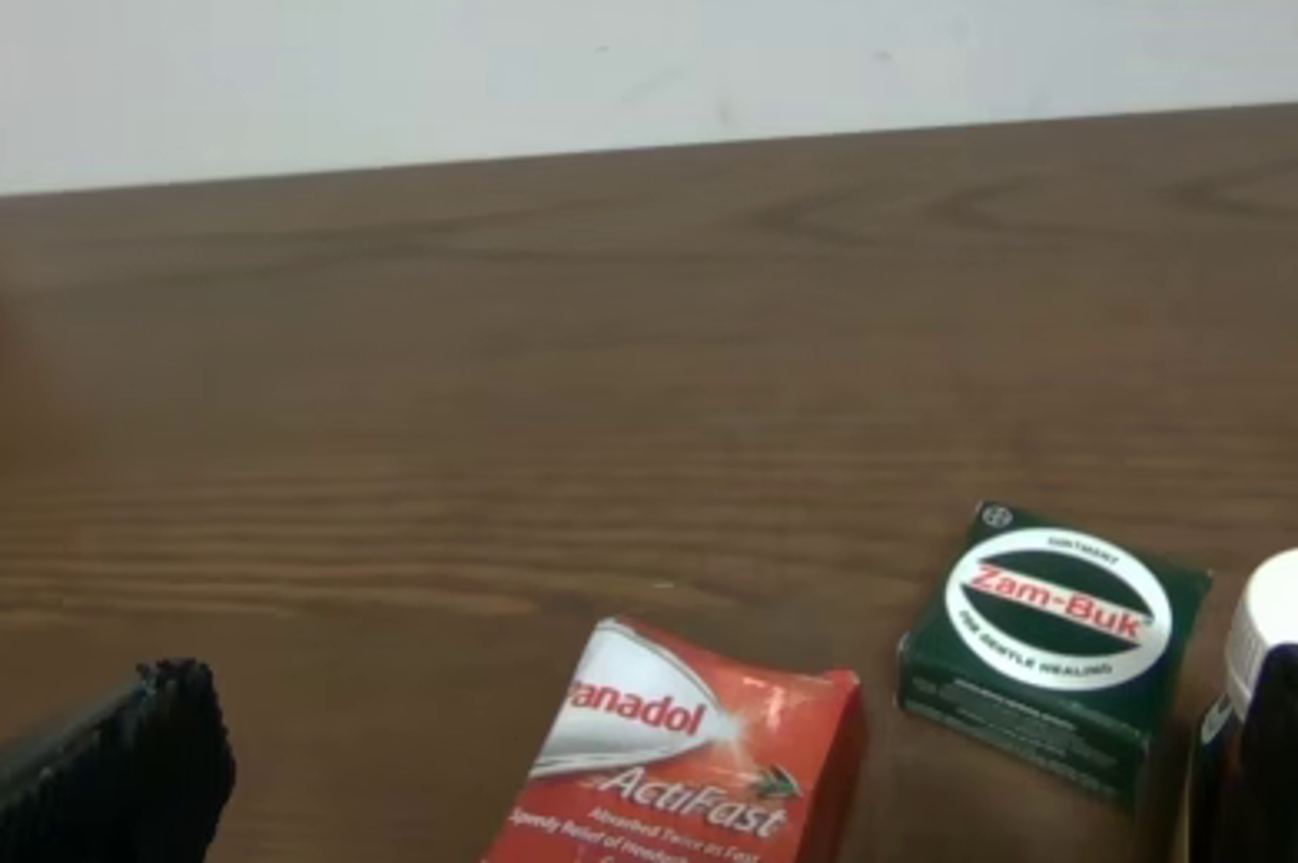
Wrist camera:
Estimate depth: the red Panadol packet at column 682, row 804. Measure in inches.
approximately 9.0 inches

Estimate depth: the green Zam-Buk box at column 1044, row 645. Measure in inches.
approximately 10.5 inches

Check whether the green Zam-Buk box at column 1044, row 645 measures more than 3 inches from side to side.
no

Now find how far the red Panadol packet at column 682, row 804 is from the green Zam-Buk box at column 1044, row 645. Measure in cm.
approximately 10.0 centimeters

